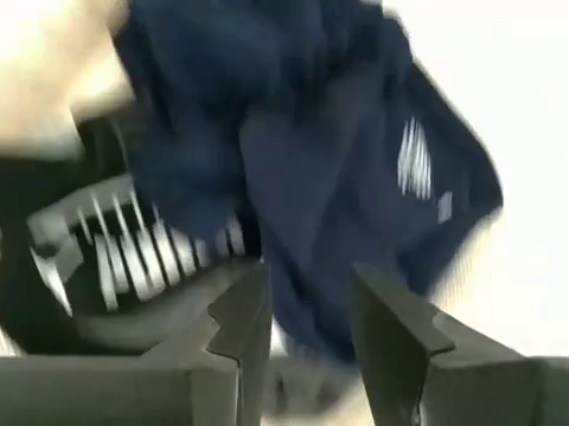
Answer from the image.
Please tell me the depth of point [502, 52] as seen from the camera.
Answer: ~28.3 cm
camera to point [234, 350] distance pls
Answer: ~6.3 cm
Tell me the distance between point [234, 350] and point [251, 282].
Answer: ~2.8 cm
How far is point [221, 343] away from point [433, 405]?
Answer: ~3.6 cm
